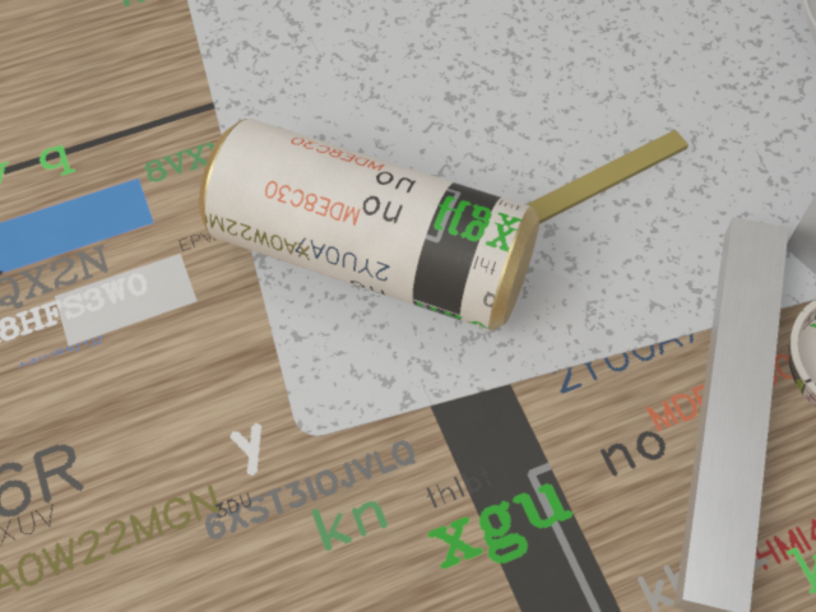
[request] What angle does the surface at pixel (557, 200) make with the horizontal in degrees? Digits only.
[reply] 0
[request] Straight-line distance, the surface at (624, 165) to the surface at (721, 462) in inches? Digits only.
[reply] 6
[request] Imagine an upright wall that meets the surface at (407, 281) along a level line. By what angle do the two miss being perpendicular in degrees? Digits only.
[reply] 71
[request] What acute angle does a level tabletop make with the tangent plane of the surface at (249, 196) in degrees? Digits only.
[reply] 41
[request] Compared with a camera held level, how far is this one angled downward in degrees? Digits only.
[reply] 62
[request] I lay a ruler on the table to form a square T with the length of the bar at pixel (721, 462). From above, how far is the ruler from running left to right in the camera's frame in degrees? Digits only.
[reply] 16
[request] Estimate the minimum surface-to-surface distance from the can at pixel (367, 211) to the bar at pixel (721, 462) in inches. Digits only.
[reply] 3
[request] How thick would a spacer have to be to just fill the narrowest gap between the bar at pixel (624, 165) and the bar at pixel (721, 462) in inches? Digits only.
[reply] 2
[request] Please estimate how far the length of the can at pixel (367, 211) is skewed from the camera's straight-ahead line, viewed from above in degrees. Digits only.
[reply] 67
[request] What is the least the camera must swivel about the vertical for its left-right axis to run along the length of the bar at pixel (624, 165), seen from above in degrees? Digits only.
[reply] 30
